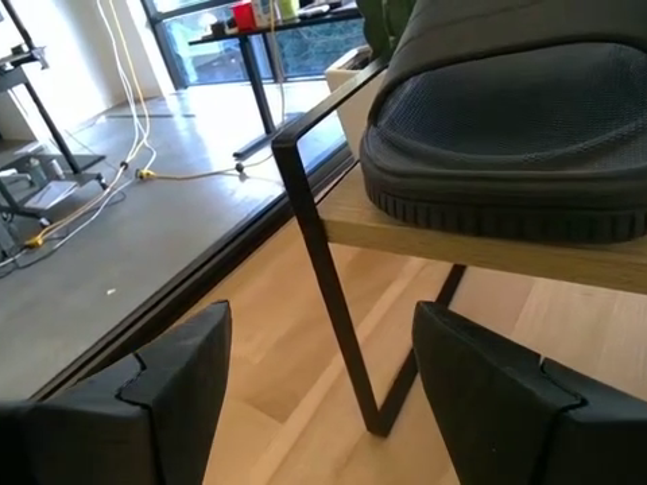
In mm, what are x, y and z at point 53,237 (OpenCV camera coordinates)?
(-1624, -29, 2474)

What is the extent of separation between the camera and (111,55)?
4.21 metres

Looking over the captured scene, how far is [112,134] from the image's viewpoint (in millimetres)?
3906

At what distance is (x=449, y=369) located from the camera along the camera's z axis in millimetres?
86

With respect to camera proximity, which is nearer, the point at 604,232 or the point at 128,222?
the point at 604,232

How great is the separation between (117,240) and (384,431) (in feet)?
7.64

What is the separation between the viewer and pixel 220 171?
2.67 meters

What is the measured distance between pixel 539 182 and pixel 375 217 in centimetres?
6.5

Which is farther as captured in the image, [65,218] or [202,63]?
[202,63]

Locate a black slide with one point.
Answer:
[526,121]

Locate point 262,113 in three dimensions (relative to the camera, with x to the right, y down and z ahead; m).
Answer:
(-0.431, -0.893, 3.003)

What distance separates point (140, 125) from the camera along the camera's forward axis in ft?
12.76

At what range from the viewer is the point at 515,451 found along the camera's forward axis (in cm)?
6.6

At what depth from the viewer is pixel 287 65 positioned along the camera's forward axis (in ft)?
11.49

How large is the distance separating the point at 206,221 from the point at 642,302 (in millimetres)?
2119

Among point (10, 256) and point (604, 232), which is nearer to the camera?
point (604, 232)

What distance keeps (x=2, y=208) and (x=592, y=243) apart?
129.33 inches

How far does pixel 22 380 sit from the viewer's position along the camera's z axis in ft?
5.07
